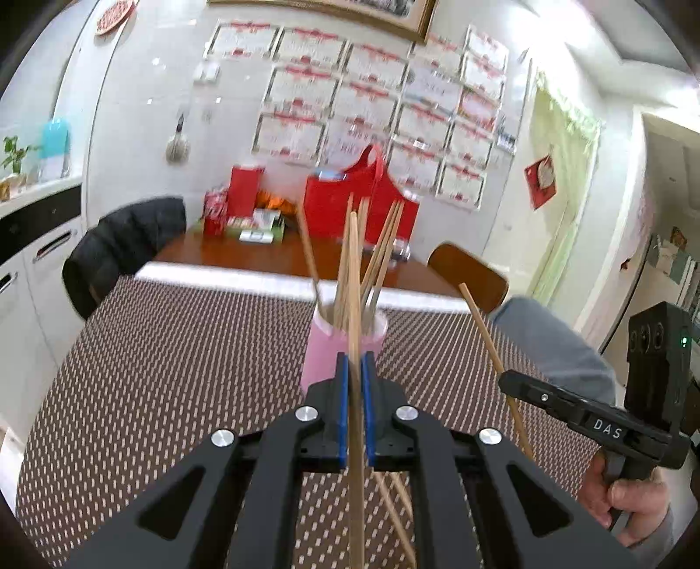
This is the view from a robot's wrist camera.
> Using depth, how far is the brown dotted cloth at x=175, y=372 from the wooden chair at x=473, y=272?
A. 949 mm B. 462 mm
A.
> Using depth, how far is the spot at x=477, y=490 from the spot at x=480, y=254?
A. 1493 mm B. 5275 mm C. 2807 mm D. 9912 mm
A.
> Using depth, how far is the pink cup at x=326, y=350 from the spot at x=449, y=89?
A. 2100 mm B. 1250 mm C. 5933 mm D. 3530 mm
B.
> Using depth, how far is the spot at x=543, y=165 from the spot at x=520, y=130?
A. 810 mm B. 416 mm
B.
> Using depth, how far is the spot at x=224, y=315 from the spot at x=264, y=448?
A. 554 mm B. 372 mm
B.
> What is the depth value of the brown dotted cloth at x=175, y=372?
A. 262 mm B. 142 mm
A.
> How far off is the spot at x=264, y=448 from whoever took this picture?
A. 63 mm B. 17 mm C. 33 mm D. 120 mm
A.
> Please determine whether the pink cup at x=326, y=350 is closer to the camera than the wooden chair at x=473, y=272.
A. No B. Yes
B.
